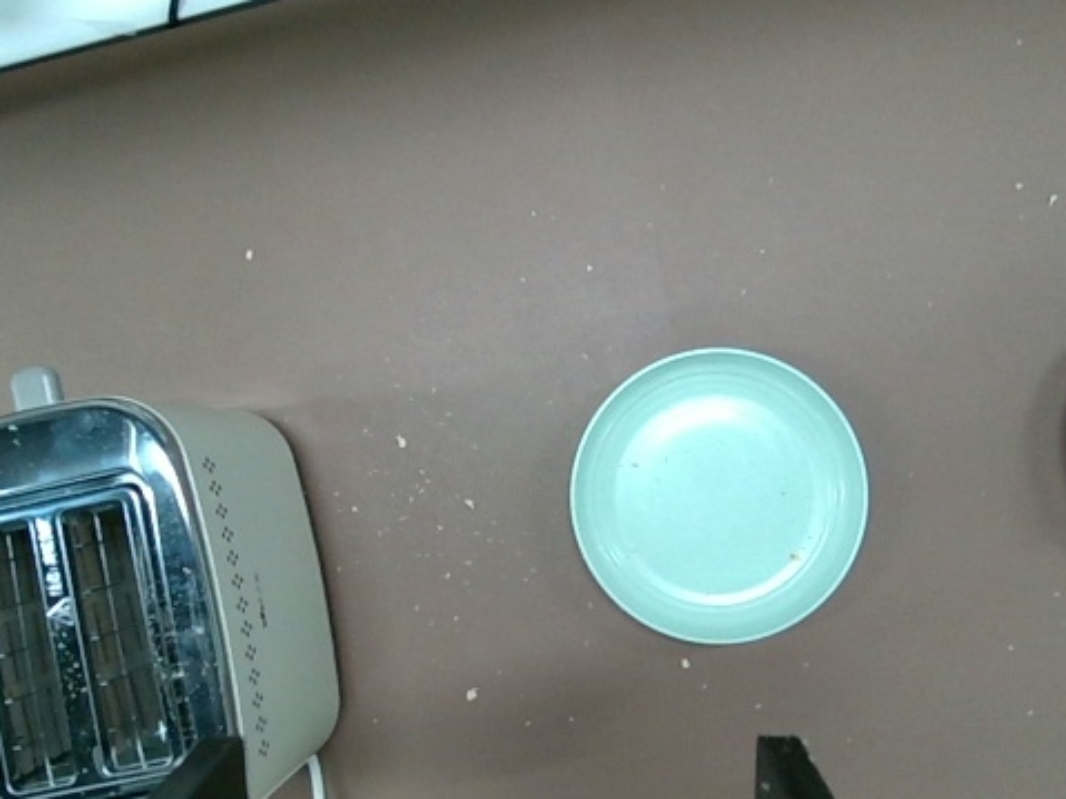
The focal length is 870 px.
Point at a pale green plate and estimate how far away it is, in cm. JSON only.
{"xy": [717, 472], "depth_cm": 59.4}
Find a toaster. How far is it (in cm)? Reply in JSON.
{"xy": [58, 653], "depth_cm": 43.6}
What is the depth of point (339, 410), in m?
0.618
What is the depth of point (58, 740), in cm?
48.1
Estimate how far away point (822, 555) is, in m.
0.581
